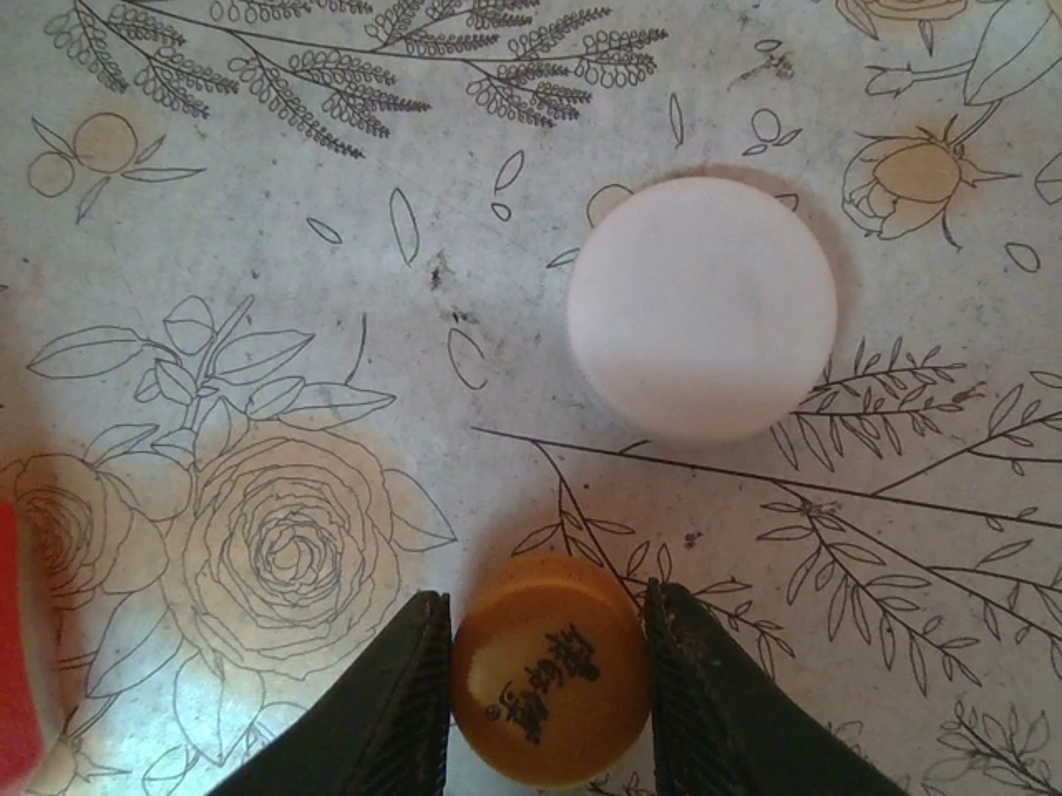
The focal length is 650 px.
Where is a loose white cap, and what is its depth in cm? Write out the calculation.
Location: (701, 305)
Edges: (566, 309), (837, 309)
Size in the image = 837 - 566 = 271 px
Real size ≈ 3.9 cm
Depth = focal length * real size / size in the image = 650 * 3.9 / 271 = 9.4 cm
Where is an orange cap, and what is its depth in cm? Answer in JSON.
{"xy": [548, 672], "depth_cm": 8.7}
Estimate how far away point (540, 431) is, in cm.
10.4
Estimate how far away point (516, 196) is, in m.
0.106
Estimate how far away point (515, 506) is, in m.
0.103
